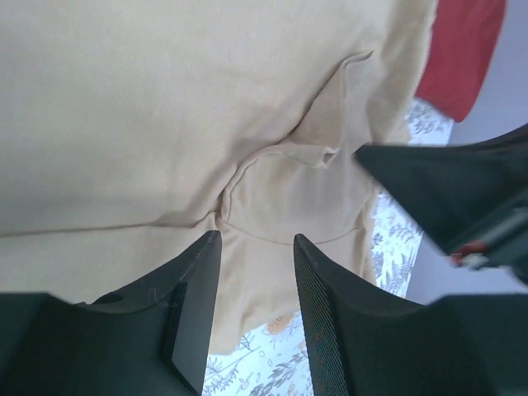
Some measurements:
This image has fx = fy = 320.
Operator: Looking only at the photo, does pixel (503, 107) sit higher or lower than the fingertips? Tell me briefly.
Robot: Pixel (503, 107) is higher in the photo.
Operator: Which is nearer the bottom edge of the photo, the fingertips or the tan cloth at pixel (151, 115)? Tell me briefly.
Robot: The fingertips are closer to the bottom edge than the tan cloth at pixel (151, 115).
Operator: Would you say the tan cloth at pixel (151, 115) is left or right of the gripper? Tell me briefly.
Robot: In this image, the tan cloth at pixel (151, 115) sits on the gripper's left.
